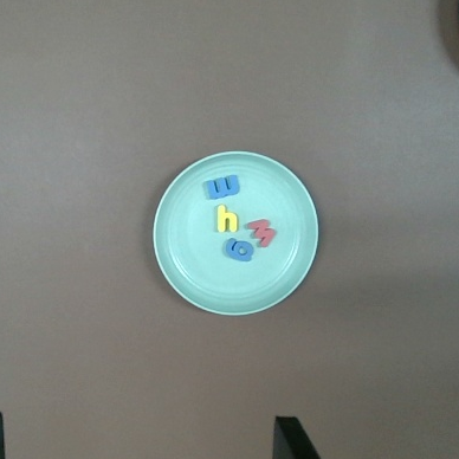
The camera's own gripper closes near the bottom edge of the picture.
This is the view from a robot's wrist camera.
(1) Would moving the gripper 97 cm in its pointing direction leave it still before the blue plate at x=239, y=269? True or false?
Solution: false
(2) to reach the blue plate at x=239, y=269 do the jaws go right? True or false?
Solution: true
